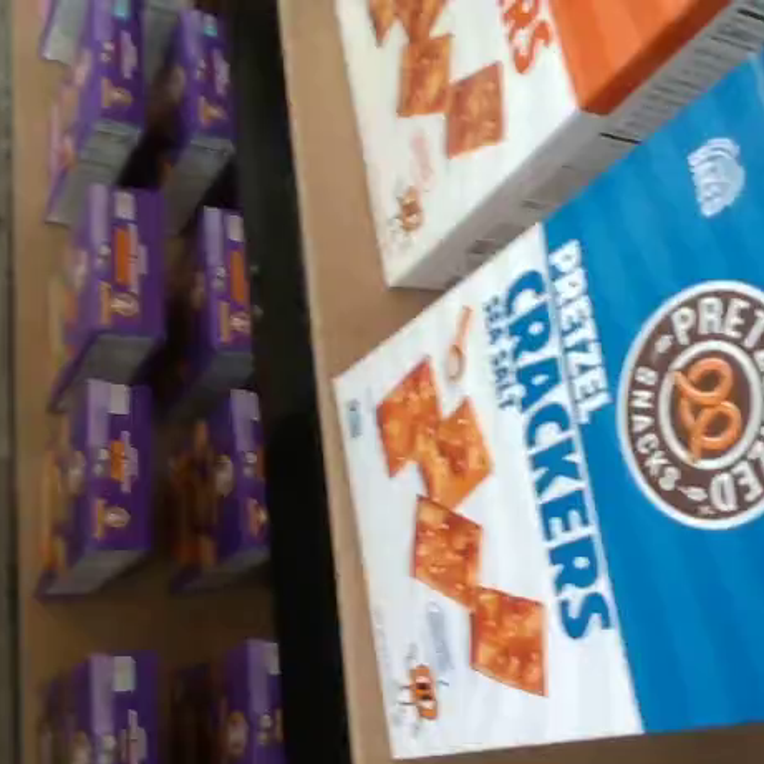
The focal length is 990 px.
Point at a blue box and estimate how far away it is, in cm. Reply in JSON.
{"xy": [678, 468], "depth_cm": 23.8}
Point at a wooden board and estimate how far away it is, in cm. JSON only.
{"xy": [355, 310], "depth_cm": 40.1}
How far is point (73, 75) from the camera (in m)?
0.963
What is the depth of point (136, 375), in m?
0.911
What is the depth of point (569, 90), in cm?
31.0
